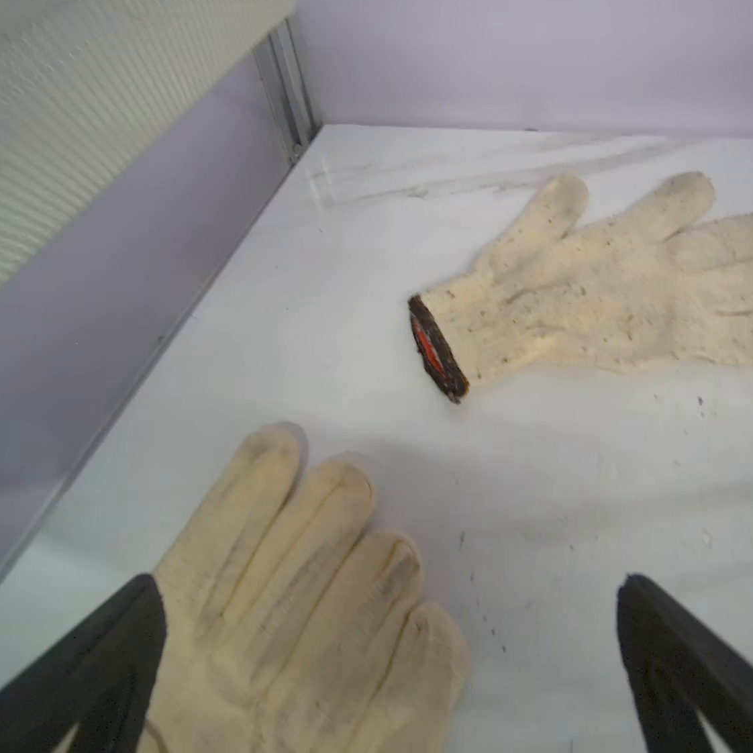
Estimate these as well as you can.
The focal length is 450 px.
What is the up/down distance the TCP must travel in the tool frame to align with the half-hidden glove near (x=306, y=609)? -> Down 3.1in
how much do we shift the wrist sideways to center the fingers on the half-hidden glove near (x=306, y=609) -> Left 1.4in
How far is the half-hidden glove near (x=306, y=609) in front of your fingers, counting only the gripper's forward direction? -> 2.1in
